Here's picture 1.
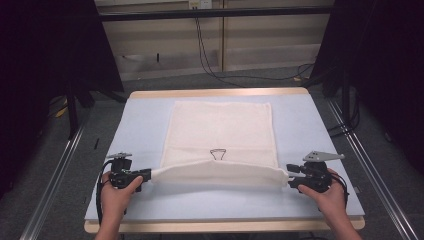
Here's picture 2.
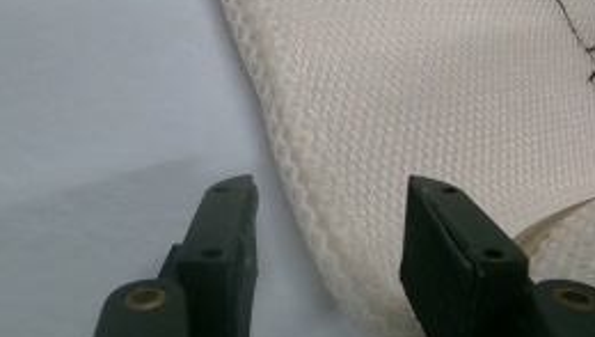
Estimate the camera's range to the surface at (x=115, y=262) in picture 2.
11.2 centimetres
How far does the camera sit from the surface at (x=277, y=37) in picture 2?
14.9 centimetres
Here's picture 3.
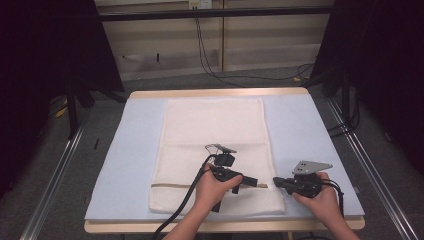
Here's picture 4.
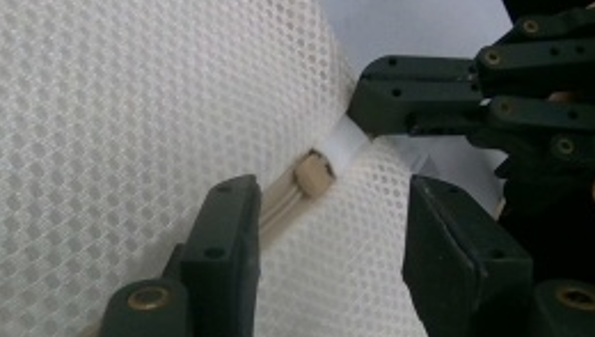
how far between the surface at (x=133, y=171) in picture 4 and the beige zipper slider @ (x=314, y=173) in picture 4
6.8 centimetres
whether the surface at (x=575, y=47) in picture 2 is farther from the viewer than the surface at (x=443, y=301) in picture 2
Yes
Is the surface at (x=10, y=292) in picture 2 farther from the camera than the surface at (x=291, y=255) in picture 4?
No
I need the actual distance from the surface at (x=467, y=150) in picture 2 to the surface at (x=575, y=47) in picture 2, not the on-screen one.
11.0 centimetres
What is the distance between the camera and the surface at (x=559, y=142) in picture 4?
15.9 centimetres
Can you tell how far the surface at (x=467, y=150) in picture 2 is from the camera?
17.9 centimetres
